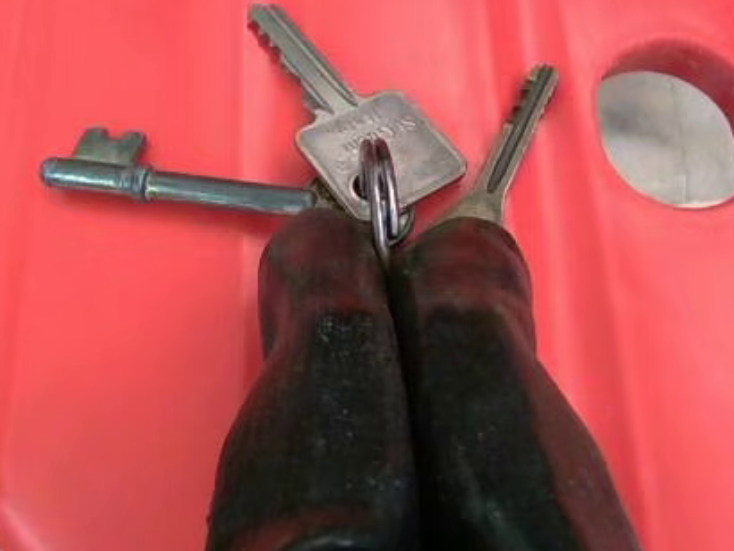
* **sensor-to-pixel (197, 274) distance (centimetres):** 11.2
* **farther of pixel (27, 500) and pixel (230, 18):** pixel (230, 18)
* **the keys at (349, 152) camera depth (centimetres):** 11.7
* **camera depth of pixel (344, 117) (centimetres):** 12.0
